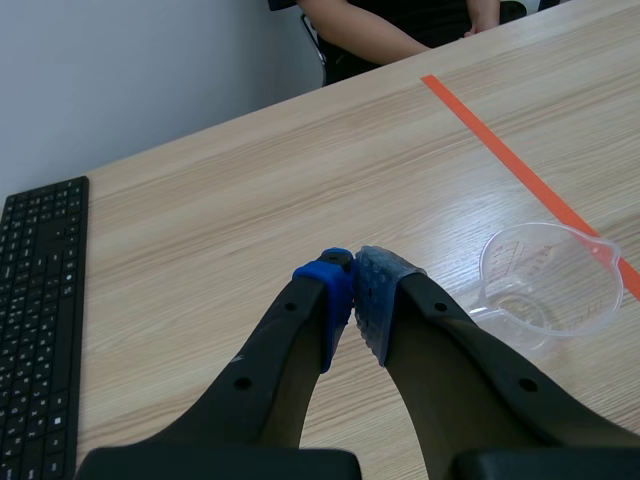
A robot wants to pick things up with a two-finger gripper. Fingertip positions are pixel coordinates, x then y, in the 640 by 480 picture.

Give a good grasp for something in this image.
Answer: [[498, 364], [510, 308]]

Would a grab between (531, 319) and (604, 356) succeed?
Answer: No

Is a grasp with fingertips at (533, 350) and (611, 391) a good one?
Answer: No

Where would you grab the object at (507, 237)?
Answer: [[557, 306], [632, 343]]

